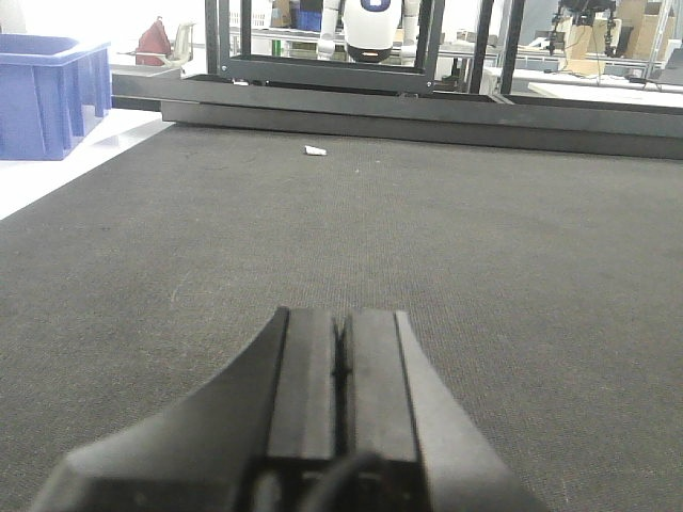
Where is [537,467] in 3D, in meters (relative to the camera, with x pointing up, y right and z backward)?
(-0.121, 0.104, -0.267)

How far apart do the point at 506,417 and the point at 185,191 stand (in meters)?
0.47

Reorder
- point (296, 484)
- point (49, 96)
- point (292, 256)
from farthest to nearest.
point (49, 96) → point (292, 256) → point (296, 484)

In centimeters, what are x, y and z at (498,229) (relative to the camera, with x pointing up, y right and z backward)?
(-0.1, 18.5, -58.2)

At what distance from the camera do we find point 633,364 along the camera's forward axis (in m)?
0.36

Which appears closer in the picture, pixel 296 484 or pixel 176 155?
pixel 296 484

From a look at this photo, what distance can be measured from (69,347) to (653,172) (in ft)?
2.87

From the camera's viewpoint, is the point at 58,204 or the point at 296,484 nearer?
the point at 296,484

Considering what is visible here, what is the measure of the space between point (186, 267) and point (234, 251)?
5.2cm

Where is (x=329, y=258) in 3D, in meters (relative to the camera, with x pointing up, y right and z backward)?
(-0.027, -0.002, -0.485)

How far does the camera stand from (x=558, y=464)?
0.887 feet

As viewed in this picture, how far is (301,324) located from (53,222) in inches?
19.92

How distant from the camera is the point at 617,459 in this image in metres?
0.28

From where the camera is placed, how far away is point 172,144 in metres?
0.85

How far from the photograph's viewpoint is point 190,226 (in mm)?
539

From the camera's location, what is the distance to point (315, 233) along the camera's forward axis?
54.0 centimetres

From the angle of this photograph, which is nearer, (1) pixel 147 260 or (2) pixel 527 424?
(2) pixel 527 424

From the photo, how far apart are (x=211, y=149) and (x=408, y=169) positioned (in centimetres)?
30.8

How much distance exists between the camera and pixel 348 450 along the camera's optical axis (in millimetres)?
75

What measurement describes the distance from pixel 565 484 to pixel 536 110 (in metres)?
0.79

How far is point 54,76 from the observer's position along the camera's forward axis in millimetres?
783

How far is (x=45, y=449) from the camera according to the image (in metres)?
0.26

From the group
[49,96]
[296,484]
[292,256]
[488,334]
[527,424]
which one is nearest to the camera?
[296,484]
